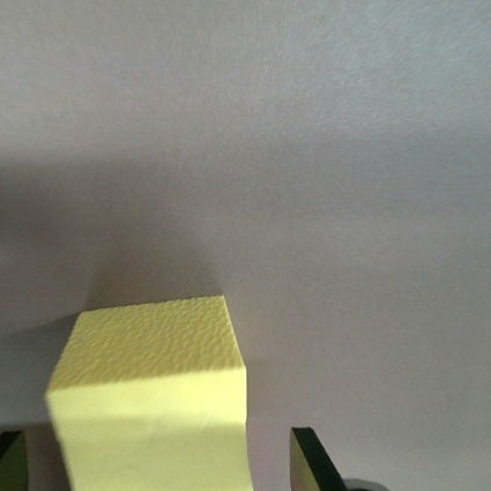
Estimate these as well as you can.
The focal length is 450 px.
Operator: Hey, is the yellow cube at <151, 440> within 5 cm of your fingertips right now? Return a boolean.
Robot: True
